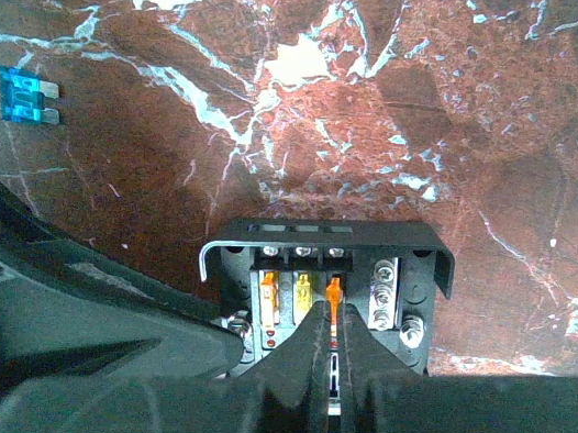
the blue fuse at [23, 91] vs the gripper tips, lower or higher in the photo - Higher
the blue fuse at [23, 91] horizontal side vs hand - Left
